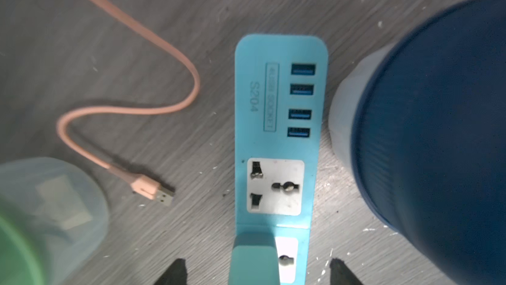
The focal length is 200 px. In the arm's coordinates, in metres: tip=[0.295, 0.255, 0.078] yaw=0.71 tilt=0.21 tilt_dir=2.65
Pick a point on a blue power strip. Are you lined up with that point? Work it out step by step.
Blue power strip: at (280, 63)
Spot straight below the gripper: (272, 226)
Gap right in the image ~ 0.003 m
Gap up in the image ~ 0.087 m
Image right, in the arm's axes = (cos(yaw), sin(yaw)) = (cos(0.71), sin(0.71)) = (0.758, 0.652)
Image up, in the arm's axes = (-sin(yaw), cos(yaw)) = (-0.652, 0.758)
Move = gap right * image right + gap up * image up = 0.003 * (0.758, 0.652) + 0.087 * (-0.652, 0.758) = (-0.054, 0.068) m
New position = tip + move = (0.295, 0.255) + (-0.054, 0.068) = (0.241, 0.323) m
Distance to move = sqrt((-0.054)**2 + 0.068**2) = 0.087 m
Lined up (within 0.02 m)? 0.087 >= 0.02, so no
